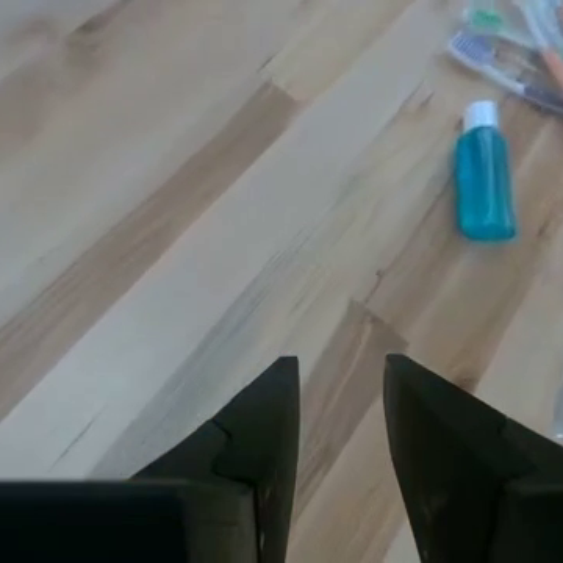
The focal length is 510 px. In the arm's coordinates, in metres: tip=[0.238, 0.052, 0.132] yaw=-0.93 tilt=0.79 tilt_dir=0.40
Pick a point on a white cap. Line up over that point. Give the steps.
White cap: pixel (482, 110)
Where the gripper would land: (253, 446)
Offset right in the image ≈ 0.135 m
Offset up in the image ≈ 0.205 m
Image right, in the arm's axes = (cos(yaw), sin(yaw)) = (cos(-0.93), sin(-0.93)) = (0.598, -0.802)
Image up, in the arm's axes = (-sin(yaw), cos(yaw)) = (0.802, 0.598)
Move = offset right · image right + offset up · image up = 0.135 · (0.598, -0.802) + 0.205 · (0.802, 0.598) = (0.245, 0.014) m
Goal = tip + move = (0.238, 0.052) + (0.245, 0.014) = (0.483, 0.066) m
Distance to move = √(0.245² + 0.014²) = 0.245 m
Lined up before the move (within 0.02 m)? 0.245 ≥ 0.02, so no
